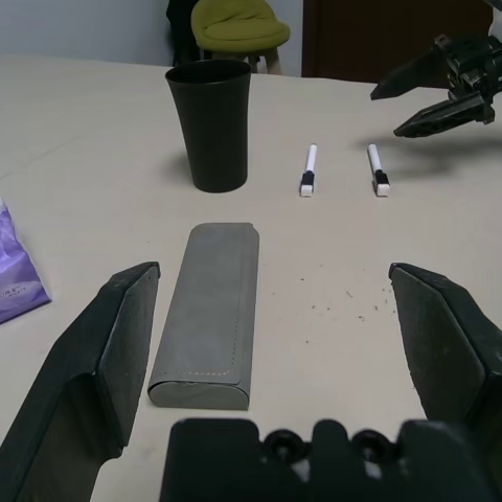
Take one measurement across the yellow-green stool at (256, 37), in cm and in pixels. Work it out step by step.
True size: about 37.6 cm
Edge pixels: (195, 37), (289, 37)
Size in pixels = 289 - 195 = 94 px
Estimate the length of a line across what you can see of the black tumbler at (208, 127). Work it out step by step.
True size: about 13.2 cm
Edge pixels: (208, 61), (208, 191)
Size in pixels = 191 - 61 = 130 px
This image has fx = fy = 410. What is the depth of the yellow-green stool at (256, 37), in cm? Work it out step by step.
Distance from the camera = focal length * true size / size in pixels = 410 * 37.6 / 94 = 164.0 cm
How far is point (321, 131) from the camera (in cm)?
54.6
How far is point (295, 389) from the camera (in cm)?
24.8
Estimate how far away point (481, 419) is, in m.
0.08
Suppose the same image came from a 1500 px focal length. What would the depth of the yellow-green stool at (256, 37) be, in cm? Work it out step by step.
Distance from the camera = focal length * true size / size in pixels = 1500 * 37.6 / 94 = 600.0 cm
